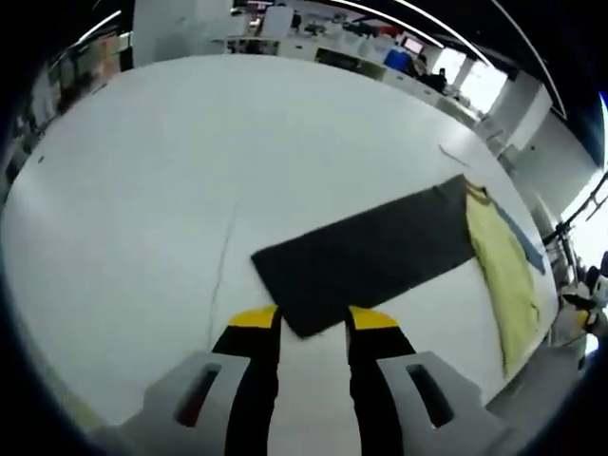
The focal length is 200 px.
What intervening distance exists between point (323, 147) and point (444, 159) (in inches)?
13.63

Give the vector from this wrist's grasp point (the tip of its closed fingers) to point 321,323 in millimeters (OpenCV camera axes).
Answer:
(10, 32, 28)

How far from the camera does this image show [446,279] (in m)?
0.209

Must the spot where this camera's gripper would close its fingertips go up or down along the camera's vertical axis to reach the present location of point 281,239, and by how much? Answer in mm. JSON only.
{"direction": "up", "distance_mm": 35}

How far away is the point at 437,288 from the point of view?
0.199 meters

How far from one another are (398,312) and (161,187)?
0.297 metres

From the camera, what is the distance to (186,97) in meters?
0.329

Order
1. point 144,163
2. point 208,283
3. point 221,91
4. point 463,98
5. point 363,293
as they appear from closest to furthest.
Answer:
1. point 208,283
2. point 363,293
3. point 144,163
4. point 221,91
5. point 463,98

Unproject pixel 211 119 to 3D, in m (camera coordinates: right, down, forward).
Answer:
(-0.176, -0.181, 0.284)

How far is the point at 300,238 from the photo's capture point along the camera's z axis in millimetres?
194

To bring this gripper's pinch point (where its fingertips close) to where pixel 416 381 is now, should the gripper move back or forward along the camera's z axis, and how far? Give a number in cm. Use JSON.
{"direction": "back", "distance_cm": 7.6}

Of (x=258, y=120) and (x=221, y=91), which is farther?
(x=221, y=91)

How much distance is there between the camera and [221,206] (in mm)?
195

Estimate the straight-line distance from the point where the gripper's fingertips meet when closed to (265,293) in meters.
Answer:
0.051

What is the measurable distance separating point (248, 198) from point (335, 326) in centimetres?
15.5

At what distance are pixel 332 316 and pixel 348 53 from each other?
240.8 cm

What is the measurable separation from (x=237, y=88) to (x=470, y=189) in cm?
60.1

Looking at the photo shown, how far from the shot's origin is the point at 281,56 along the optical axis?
5.058 ft

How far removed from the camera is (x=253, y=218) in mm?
196

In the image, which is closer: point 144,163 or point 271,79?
point 144,163

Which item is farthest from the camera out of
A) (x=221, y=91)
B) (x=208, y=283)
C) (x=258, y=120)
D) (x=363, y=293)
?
(x=221, y=91)

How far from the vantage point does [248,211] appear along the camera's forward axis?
0.199 metres

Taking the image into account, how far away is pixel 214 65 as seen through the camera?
517mm

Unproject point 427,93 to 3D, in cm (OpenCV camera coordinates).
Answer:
(139.5, -157.2, 176.2)

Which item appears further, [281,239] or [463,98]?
[463,98]

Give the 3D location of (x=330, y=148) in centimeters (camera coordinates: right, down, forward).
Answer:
(2.7, -11.6, 29.6)

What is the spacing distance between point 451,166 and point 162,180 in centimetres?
58.7
